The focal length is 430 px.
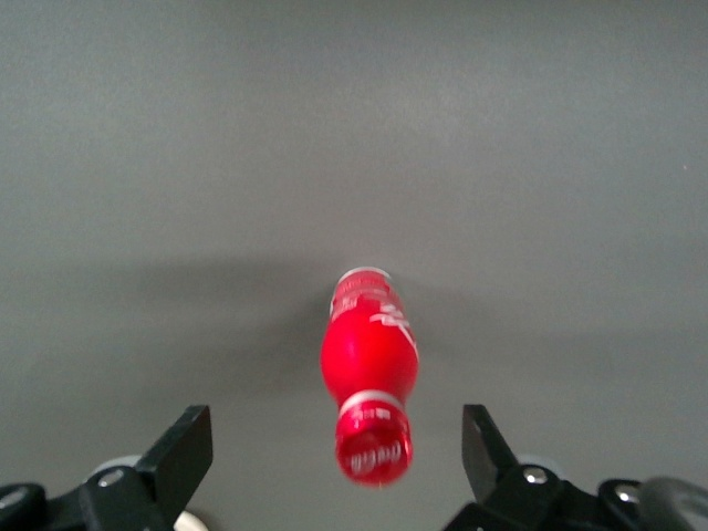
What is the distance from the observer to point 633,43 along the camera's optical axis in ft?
0.924

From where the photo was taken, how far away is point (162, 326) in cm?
31.9

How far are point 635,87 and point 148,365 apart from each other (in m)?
0.404

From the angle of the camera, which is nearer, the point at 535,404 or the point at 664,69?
the point at 664,69

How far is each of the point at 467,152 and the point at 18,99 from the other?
11.97 inches

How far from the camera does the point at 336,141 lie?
292mm

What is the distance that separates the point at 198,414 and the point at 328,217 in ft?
0.625

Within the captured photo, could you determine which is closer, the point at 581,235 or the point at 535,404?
the point at 581,235

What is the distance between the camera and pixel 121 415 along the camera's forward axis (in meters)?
0.334

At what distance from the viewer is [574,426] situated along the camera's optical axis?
34.5cm

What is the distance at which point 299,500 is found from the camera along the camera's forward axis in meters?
0.354

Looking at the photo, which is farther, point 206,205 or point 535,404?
point 535,404

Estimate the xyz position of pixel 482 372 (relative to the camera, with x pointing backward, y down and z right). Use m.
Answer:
(-0.332, 0.083, 0.097)

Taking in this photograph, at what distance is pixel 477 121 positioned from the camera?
0.291 m

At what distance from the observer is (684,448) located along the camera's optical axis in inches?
13.81

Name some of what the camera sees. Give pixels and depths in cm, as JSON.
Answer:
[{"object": "coke bottle", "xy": [368, 374], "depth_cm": 17.0}]

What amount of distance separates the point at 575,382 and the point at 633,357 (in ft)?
0.158

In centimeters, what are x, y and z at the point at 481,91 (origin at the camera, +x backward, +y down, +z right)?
(-28.7, -11.8, 8.3)
